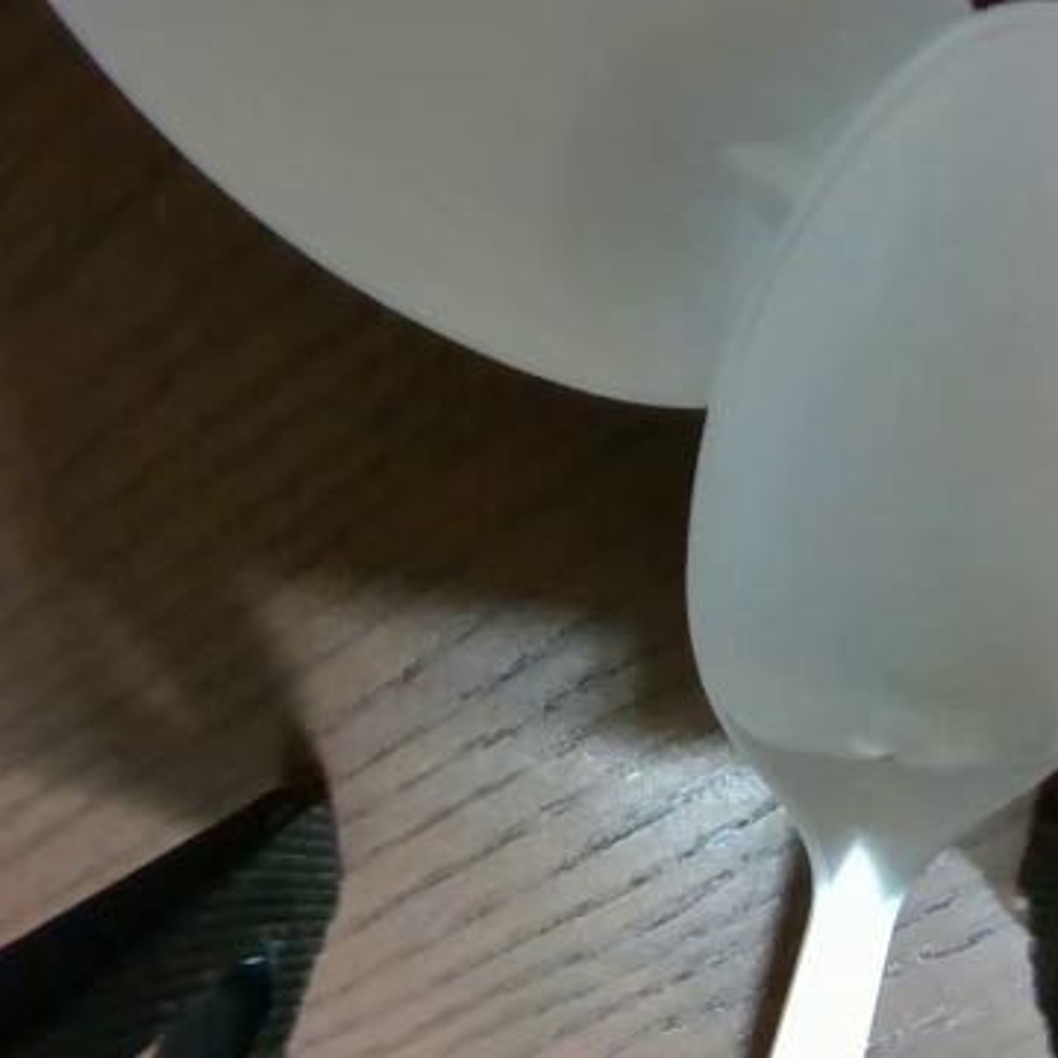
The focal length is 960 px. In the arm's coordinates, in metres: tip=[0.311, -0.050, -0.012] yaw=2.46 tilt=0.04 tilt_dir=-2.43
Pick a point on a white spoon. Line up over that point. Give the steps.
White spoon: at (965, 412)
Spot straight below the gripper: (671, 854)
Offset right in the image: about 0.021 m
Offset up in the image: about 0.050 m
Image right, in the arm's axes = (cos(yaw), sin(yaw)) = (cos(2.46), sin(2.46)) = (-0.777, 0.630)
Image up, in the arm's axes = (-sin(yaw), cos(yaw)) = (-0.630, -0.777)
Move = offset right * image right + offset up * image up = 0.021 * (-0.777, 0.630) + 0.050 * (-0.630, -0.777) = (-0.048, -0.026) m
Goal = tip + move = (0.311, -0.050) + (-0.048, -0.026) = (0.263, -0.076) m
Length of the move = sqrt((-0.048)^2 + (-0.026)^2) = 0.055 m
Lined up before the move (within 0.02 m)? 0.055 >= 0.02, so no
